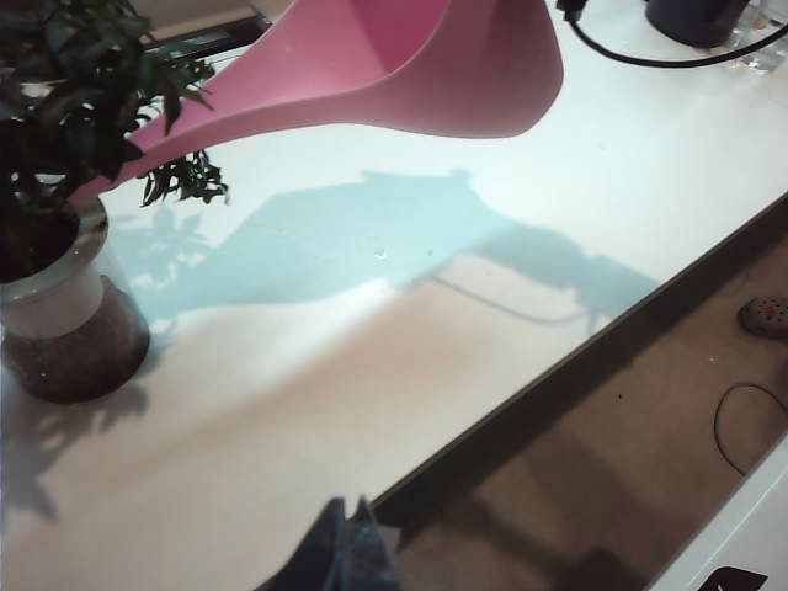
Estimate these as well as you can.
The plant sits toward which compass direction, west or east, if this photo was taken with the camera level and looking north? west
Would a gripper entering from the left border of the photo reach the plant sooner than one entering from the right border? yes
